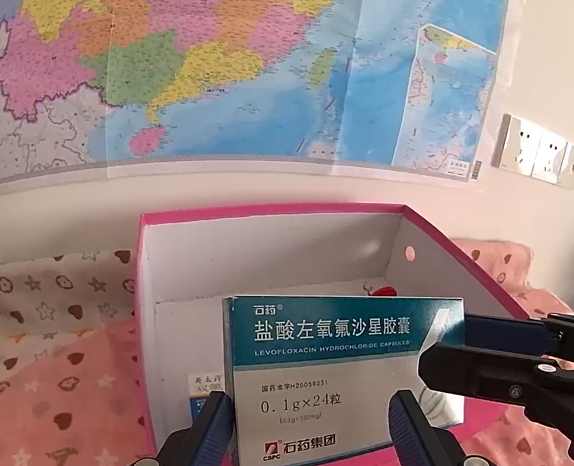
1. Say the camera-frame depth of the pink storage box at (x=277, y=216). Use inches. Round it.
14 in.
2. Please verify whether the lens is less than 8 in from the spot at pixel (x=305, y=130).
No.
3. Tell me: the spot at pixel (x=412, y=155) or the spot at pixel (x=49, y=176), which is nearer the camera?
The spot at pixel (x=49, y=176).
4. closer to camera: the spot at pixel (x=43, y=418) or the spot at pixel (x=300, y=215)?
The spot at pixel (x=43, y=418).
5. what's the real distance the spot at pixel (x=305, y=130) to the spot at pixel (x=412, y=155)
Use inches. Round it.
6 in.
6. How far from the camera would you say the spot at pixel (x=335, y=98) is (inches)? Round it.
14 in.
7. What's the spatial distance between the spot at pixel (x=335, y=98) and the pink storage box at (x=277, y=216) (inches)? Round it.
6 in.
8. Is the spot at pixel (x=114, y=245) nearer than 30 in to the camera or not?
Yes.
